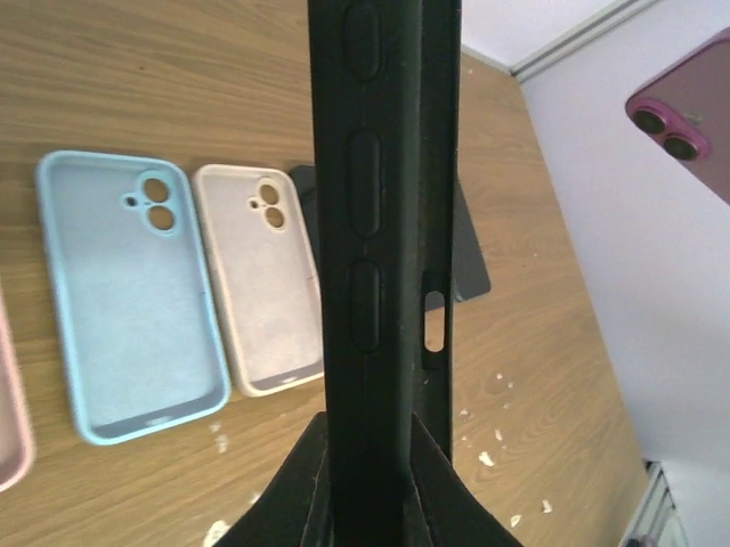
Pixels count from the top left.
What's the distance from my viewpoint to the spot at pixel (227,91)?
32.6 centimeters or so.
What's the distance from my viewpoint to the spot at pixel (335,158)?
5.3 centimeters or so.
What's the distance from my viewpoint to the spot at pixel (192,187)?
28.3 centimeters or so.
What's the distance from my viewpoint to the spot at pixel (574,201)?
78.5 centimeters or so.
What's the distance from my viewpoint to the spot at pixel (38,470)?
19.7 centimeters or so.
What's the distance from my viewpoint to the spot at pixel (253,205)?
31.1 centimeters or so.
